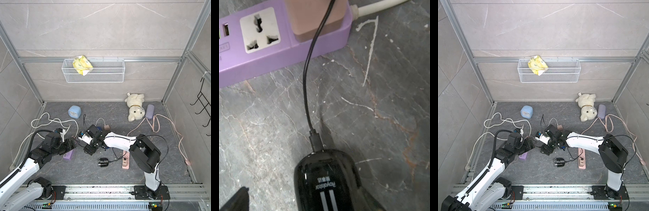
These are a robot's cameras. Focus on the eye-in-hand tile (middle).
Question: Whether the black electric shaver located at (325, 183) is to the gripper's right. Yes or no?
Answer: yes

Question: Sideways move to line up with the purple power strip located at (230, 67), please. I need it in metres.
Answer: 0.068 metres left

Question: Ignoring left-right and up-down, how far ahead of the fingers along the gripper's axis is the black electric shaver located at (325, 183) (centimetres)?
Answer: 1.3 centimetres

